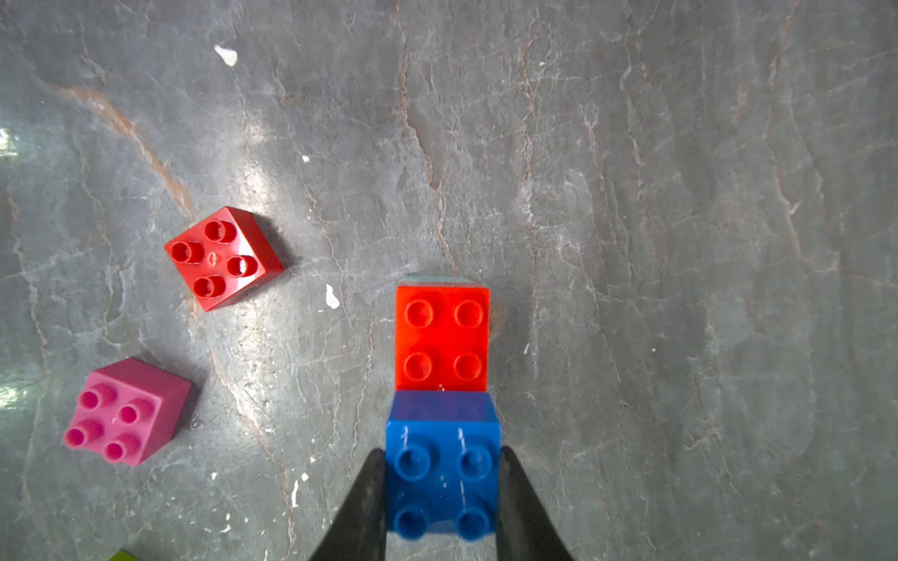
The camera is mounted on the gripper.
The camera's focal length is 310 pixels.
Query: Horizontally speaking, is the small blue brick seen at (444, 431) between the pink brick seen at (132, 398) and the right edge of the image?
Result: yes
Query: Comparing closeness to the camera, which of these claims is a mistake: the pink brick seen at (132, 398) is nearer or the small blue brick seen at (444, 431) is nearer?
Result: the pink brick is nearer
Query: Which of the small blue brick seen at (444, 431) or the pink brick seen at (132, 398) would a right-to-left scan of the image pass over second?
Result: the pink brick
